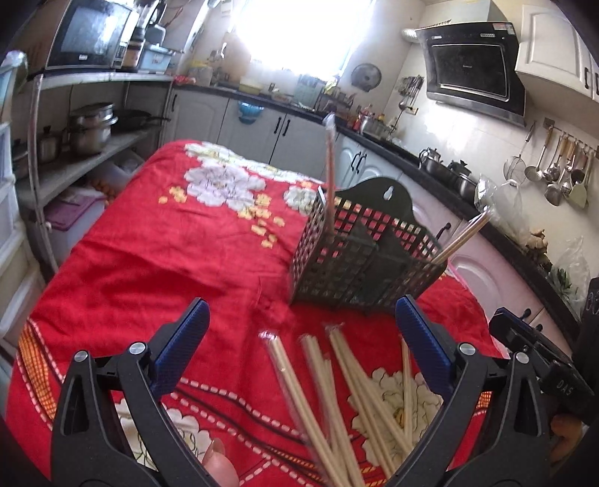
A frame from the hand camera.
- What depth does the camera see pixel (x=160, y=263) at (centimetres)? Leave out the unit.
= 21.9
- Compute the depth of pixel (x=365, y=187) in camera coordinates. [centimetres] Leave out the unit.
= 26.4
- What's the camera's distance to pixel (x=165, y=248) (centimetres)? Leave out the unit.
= 24.3
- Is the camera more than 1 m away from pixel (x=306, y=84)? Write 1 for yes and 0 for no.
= 1
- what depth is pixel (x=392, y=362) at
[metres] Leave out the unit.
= 0.231
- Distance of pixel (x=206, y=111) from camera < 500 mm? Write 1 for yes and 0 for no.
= 0
